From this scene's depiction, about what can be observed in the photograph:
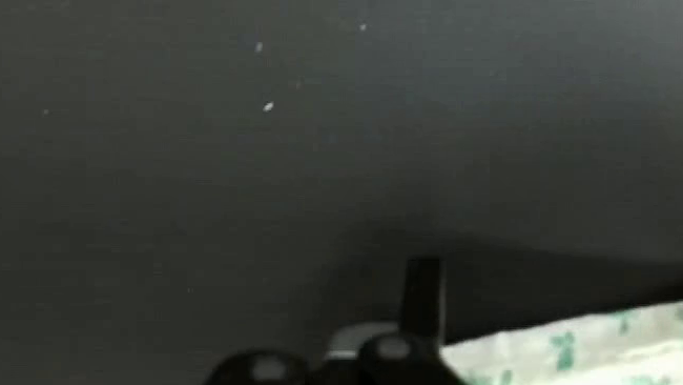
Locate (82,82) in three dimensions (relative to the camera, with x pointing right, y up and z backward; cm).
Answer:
(-5.9, 2.5, -19.2)

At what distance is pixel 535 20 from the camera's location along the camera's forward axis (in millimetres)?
159

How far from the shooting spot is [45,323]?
0.212 meters

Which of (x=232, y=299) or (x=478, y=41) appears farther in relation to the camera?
(x=232, y=299)

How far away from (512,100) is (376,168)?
0.113ft

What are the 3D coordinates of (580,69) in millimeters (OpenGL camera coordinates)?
(51, 26, -159)

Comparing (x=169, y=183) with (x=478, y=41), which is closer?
(x=478, y=41)

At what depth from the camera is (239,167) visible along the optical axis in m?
0.186

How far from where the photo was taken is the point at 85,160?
197 mm

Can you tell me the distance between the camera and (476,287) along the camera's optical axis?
177 mm

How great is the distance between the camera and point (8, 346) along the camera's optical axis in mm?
217

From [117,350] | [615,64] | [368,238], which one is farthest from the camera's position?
[117,350]

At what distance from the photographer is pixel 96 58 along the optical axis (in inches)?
7.44

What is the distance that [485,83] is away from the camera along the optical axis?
16.5 centimetres

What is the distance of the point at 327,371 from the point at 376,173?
0.063 meters

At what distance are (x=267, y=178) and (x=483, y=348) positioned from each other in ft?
0.212

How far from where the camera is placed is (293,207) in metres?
0.185

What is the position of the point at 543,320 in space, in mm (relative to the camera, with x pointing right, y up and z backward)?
(47, -30, -174)

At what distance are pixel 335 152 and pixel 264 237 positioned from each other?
0.092 ft

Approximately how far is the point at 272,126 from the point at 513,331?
2.89 inches

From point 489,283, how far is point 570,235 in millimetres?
22

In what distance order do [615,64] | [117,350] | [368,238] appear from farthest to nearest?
[117,350], [368,238], [615,64]
